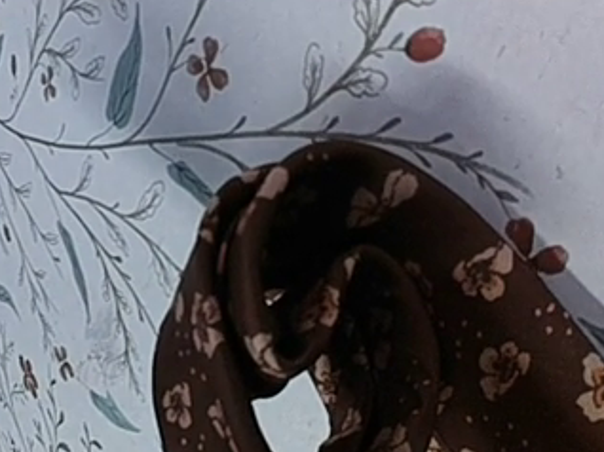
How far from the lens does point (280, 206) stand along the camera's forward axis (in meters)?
0.096

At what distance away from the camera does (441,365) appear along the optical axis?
10.4 cm

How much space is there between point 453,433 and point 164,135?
0.100 m

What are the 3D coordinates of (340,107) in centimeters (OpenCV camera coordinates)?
(0.7, -2.2, 11.8)

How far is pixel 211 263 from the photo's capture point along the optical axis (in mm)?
97

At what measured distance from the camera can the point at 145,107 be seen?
0.163m

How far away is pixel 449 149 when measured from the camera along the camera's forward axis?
10.4 cm

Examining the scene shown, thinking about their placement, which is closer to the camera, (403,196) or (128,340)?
(403,196)

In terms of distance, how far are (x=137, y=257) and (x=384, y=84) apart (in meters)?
0.096

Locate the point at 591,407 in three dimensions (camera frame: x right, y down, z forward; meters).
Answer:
(0.042, 0.026, 0.085)

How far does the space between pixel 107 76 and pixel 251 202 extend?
101 millimetres

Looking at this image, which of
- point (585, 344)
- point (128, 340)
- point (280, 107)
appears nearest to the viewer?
point (585, 344)

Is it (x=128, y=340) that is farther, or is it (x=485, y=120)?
(x=128, y=340)

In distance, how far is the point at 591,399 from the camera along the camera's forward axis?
0.280 ft

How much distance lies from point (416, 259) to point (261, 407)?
65 millimetres

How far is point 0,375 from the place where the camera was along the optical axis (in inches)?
11.58

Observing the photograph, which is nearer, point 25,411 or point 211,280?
point 211,280

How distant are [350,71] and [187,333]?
0.178ft

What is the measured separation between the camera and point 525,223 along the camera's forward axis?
96mm

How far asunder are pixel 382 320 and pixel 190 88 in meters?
0.074

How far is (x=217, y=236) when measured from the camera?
9.9 centimetres

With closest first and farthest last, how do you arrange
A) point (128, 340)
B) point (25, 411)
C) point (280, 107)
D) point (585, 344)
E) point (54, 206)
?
point (585, 344), point (280, 107), point (128, 340), point (54, 206), point (25, 411)

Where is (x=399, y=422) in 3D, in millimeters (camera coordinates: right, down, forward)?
(16, 31, 98)
